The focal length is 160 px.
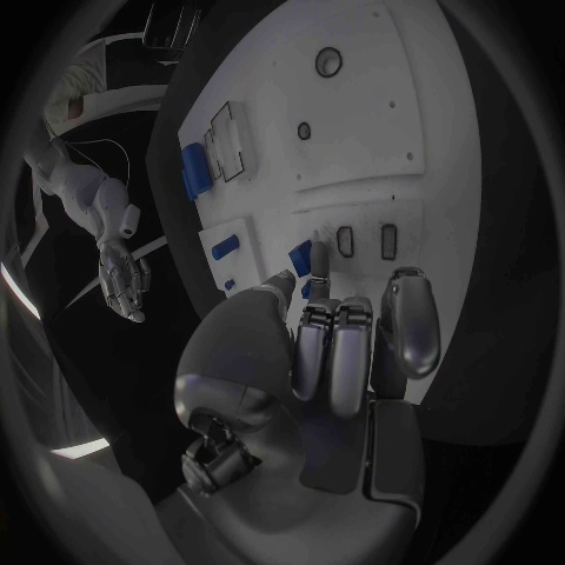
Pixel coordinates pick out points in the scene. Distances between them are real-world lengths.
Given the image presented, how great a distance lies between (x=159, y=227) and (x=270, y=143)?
1439 millimetres

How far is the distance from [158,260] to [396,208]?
1.440 metres

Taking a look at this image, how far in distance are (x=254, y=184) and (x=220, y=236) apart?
3.70 inches

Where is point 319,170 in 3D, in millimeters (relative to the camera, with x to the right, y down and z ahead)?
(28, -73, 116)

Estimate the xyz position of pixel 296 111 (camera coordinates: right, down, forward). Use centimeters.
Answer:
(0.9, -11.4, 10.4)

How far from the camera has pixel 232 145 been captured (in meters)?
0.141

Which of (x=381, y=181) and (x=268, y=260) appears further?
(x=268, y=260)

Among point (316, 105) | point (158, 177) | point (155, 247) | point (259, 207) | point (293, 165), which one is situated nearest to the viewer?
point (316, 105)

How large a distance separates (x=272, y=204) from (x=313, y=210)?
0.176 ft

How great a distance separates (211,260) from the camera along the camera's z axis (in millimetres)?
282

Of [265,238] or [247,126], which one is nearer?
[247,126]

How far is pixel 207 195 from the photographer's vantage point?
0.754ft

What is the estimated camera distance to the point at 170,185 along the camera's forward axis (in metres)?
0.312

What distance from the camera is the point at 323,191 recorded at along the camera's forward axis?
0.425 feet

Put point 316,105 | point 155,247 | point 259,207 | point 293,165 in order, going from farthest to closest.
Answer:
1. point 155,247
2. point 259,207
3. point 293,165
4. point 316,105

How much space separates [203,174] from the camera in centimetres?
18.9

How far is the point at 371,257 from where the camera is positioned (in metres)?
0.121

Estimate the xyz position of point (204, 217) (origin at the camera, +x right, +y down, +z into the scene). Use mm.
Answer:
(-146, -96, 260)

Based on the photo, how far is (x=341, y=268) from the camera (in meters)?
0.143

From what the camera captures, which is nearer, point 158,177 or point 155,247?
point 158,177

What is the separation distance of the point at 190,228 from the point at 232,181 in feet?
0.685

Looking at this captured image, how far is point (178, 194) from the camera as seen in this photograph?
30.3 cm

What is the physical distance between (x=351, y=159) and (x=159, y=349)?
135.9 cm
